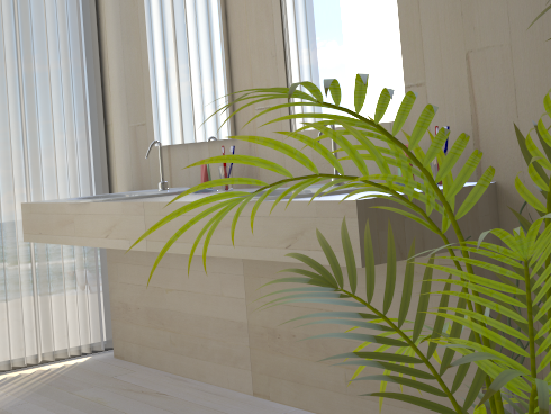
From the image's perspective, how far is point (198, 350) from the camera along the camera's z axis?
4.19m

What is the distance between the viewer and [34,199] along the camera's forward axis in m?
4.75

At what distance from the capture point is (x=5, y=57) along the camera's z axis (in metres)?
4.60

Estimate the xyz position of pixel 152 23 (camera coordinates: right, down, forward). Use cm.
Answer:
(-56, -83, 449)

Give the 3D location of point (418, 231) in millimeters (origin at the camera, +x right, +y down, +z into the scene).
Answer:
(392, 65, 2731)

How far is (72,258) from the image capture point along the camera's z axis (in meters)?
4.81

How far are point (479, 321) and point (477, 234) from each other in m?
1.60

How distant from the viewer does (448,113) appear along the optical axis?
3.03m

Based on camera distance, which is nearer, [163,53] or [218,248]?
[218,248]

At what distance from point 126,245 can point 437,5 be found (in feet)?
4.88

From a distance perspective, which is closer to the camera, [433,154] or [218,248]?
[433,154]

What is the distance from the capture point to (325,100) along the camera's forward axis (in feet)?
11.6

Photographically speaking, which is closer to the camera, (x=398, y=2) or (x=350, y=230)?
(x=350, y=230)

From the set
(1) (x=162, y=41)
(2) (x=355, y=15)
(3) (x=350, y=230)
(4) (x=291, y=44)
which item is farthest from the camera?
(1) (x=162, y=41)

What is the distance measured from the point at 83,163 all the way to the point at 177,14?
979mm

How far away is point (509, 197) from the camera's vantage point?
2.87 meters

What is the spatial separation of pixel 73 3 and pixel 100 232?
4.70 feet

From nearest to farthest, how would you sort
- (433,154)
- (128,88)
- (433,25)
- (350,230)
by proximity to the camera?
(433,154) → (350,230) → (433,25) → (128,88)

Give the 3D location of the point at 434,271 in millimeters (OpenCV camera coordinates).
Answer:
(472, 190, 2969)

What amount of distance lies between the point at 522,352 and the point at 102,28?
13.3 feet

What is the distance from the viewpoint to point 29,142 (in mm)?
4734

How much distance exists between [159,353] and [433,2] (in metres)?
2.17

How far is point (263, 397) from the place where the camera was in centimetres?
381
